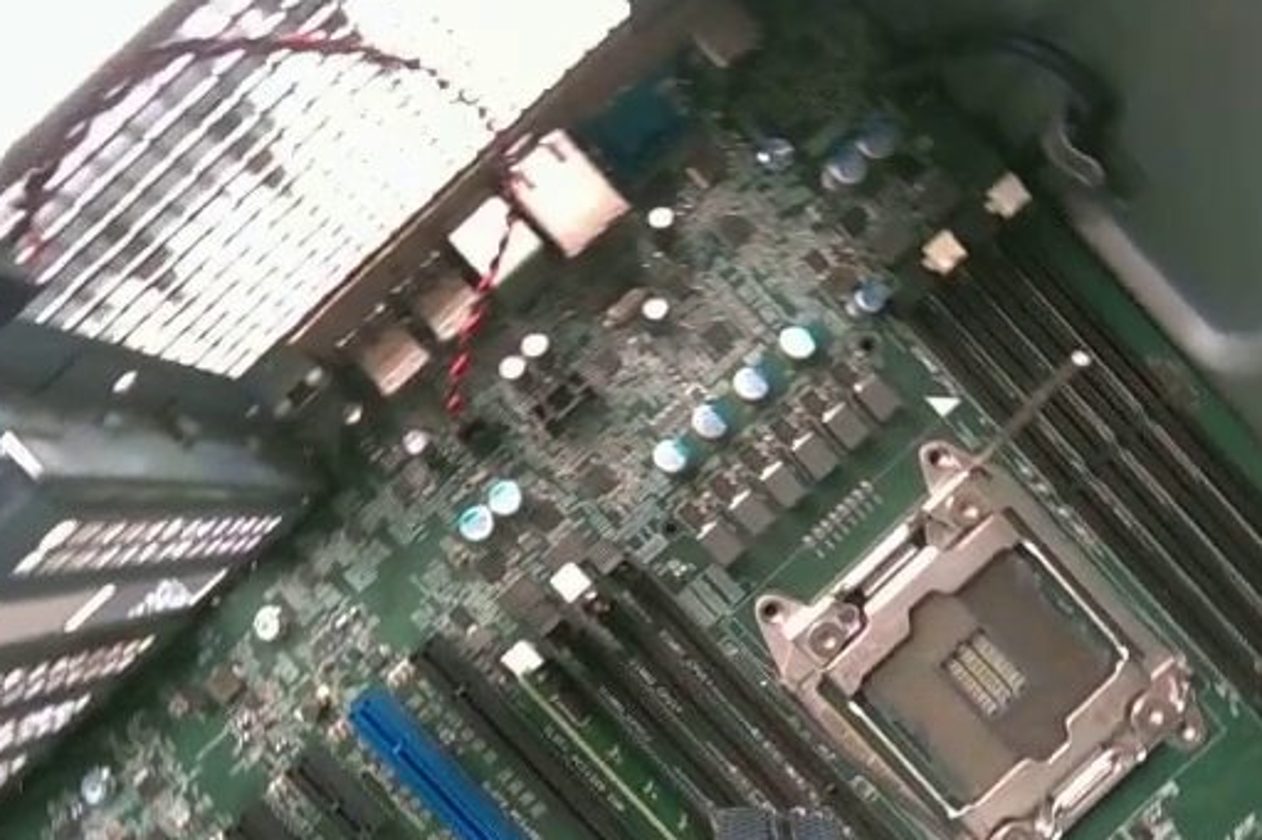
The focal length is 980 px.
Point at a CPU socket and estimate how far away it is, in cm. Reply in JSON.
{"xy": [976, 665], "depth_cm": 24.2}
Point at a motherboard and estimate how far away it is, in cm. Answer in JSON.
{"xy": [823, 497], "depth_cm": 24.3}
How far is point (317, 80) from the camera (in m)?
0.14
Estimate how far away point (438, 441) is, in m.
0.24
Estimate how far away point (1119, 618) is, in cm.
24.4
